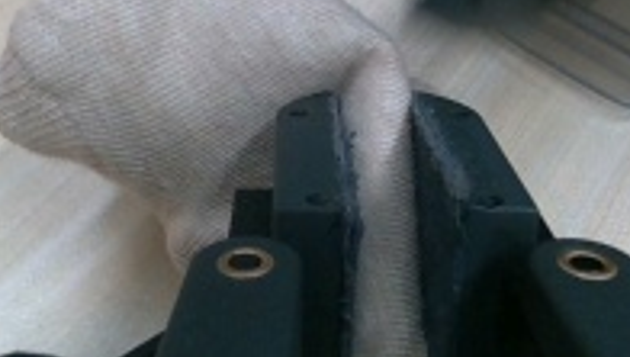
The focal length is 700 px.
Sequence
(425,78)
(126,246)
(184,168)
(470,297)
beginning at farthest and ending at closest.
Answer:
(425,78) → (126,246) → (184,168) → (470,297)

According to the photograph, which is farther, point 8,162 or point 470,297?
point 8,162

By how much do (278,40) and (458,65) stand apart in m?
0.08

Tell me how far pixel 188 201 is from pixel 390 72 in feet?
0.11

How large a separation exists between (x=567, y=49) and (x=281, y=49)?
98 millimetres

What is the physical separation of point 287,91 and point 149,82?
0.02 meters

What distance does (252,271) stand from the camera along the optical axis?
69 millimetres

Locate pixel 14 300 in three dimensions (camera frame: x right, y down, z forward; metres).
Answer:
(-0.055, 0.022, 0.129)

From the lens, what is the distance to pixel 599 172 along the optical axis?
0.15 m

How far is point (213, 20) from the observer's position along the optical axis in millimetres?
91

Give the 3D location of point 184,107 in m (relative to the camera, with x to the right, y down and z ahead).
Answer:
(-0.017, -0.010, 0.092)

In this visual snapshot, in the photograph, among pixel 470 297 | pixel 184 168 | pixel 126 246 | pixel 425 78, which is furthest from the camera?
pixel 425 78

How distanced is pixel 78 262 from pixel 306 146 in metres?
0.07

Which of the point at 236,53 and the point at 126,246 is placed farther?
the point at 126,246

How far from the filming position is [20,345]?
0.13 meters

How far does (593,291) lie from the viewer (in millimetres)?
65

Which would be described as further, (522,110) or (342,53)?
(522,110)

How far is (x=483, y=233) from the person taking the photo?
7.2cm

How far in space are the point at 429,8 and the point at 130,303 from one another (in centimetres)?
7.6

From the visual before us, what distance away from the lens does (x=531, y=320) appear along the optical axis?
0.07 m

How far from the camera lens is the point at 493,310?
7.5cm

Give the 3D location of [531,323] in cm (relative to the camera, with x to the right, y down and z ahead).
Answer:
(2.0, 1.3, 6.7)

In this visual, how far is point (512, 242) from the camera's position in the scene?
0.238 ft
